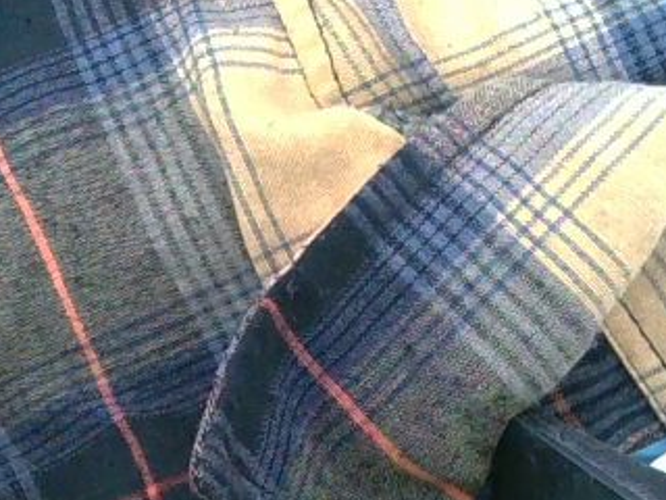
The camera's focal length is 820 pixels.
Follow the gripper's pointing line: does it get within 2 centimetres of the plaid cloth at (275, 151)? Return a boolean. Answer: false
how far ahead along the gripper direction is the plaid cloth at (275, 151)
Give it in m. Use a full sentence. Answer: Along the tool axis, the plaid cloth at (275, 151) sits beyond the tool tip by 0.033 metres.
